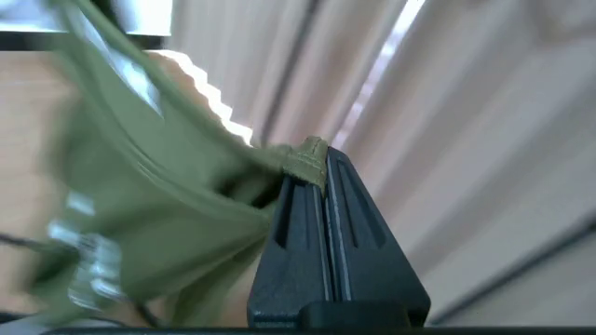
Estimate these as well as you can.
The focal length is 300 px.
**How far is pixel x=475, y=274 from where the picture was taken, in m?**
About 0.809 metres.

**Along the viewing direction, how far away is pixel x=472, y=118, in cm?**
72.2 centimetres from the camera.

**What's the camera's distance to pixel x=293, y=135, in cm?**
120.8 centimetres or so.

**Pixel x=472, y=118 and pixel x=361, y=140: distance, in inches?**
That's roughly 13.0 inches.

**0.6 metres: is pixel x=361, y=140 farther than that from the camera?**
Yes.

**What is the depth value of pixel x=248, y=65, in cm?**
About 126.3 centimetres from the camera.

